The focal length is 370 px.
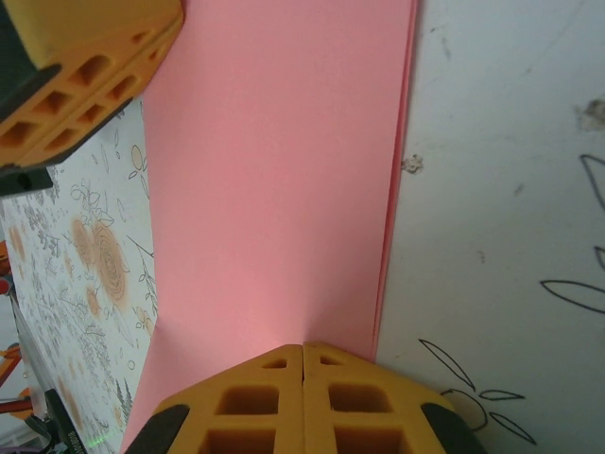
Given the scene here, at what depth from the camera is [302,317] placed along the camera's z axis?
8.7 cm

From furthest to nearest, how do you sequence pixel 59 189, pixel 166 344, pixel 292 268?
1. pixel 59 189
2. pixel 166 344
3. pixel 292 268

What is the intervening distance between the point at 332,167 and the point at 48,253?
0.881ft

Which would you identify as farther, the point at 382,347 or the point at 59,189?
the point at 59,189

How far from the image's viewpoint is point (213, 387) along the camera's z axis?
2.74 inches

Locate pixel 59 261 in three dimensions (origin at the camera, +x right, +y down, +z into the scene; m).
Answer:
(-0.161, 0.023, 0.243)

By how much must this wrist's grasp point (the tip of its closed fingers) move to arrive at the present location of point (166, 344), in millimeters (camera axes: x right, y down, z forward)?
(-52, 10, 46)

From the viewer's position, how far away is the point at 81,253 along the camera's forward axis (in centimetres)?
20.0

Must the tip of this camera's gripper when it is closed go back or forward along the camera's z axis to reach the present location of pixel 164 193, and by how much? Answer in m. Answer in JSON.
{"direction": "forward", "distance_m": 0.024}

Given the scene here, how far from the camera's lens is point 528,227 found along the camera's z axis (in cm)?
4.9

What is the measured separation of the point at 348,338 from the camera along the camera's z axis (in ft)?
0.255

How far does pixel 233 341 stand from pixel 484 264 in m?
0.078

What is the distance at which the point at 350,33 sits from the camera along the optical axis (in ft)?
0.199

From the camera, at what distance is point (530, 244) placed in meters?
0.049

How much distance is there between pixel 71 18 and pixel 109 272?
130 mm

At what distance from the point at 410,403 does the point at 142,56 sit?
3.86 inches

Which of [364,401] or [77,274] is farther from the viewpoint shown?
[77,274]

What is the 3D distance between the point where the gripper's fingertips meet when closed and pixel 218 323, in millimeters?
33

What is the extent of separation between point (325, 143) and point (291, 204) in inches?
0.64

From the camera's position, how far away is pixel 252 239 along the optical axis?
0.304ft

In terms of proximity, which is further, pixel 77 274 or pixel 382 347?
pixel 77 274

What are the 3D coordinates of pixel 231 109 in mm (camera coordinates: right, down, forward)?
(-17, -27, 86)

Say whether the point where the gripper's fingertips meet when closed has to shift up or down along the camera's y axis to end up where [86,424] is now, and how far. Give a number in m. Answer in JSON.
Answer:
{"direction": "down", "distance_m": 0.140}

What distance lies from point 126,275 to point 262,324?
0.089m

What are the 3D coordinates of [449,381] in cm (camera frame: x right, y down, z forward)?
(2.5, 2.7, 6.3)

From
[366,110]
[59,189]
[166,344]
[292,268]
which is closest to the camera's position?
[366,110]

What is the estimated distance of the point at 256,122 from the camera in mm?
81
